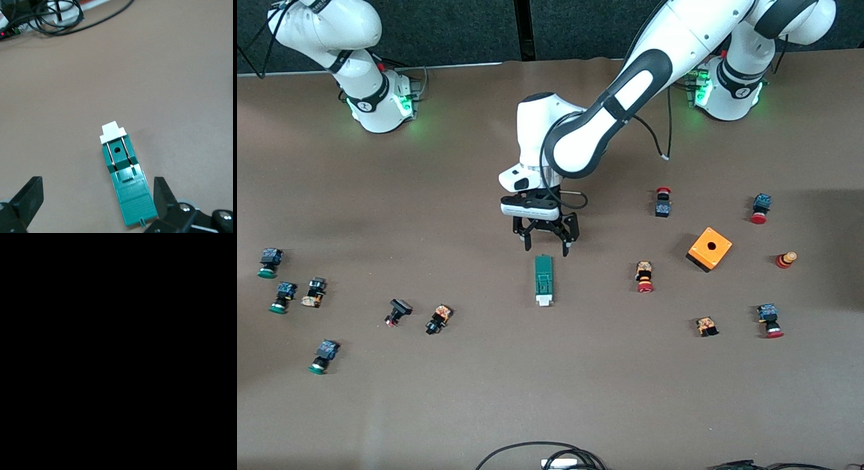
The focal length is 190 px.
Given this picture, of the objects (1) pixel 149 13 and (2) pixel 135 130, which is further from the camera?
(1) pixel 149 13

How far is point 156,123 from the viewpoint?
12.39 inches

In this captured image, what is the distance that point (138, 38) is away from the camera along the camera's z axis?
1.371 ft

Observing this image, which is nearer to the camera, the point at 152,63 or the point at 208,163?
the point at 208,163

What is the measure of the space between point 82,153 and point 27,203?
0.643 ft

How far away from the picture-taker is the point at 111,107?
347mm

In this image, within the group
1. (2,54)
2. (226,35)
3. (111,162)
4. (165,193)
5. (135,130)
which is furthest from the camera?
(2,54)

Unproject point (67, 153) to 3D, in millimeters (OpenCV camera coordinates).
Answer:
(-85, 63, 323)

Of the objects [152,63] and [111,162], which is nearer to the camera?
[111,162]

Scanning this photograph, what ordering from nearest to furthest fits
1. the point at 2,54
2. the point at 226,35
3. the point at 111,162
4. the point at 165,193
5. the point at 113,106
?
the point at 165,193 < the point at 111,162 < the point at 113,106 < the point at 226,35 < the point at 2,54

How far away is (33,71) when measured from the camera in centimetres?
43.8

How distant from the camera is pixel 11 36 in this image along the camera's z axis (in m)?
0.522

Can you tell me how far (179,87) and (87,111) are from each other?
17.2cm

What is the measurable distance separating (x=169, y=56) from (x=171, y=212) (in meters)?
0.331

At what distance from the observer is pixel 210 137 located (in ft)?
0.937

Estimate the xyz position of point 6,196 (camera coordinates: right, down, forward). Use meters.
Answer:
(-0.183, 0.134, 0.308)

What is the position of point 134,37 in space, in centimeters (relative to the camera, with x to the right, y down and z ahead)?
(4.0, -17.6, 42.2)

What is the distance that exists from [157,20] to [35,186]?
432 millimetres

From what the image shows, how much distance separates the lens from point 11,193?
1.015ft

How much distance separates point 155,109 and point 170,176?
0.114 meters

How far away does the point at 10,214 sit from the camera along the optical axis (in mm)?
96

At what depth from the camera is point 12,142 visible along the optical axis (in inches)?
14.06

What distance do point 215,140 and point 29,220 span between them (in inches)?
10.33
